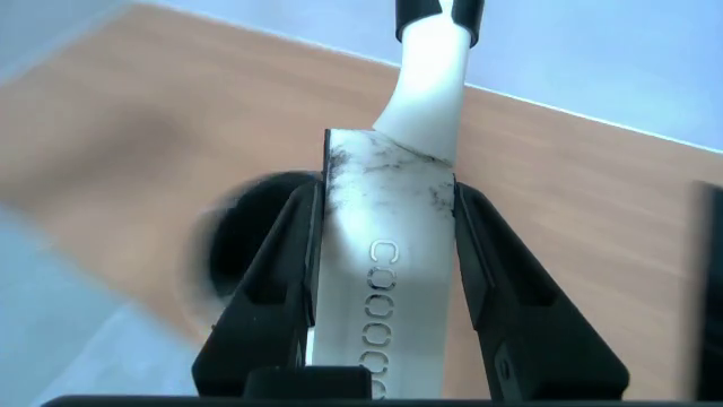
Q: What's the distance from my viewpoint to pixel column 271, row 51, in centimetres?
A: approximately 86.3 cm
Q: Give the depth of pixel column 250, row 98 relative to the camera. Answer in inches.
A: approximately 29.9 in
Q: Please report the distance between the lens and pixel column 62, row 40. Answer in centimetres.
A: approximately 87.1 cm
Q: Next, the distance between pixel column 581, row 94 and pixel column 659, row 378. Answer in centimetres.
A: approximately 40.1 cm
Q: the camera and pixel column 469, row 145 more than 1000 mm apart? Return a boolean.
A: false
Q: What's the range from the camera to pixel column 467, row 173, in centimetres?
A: approximately 57.0 cm
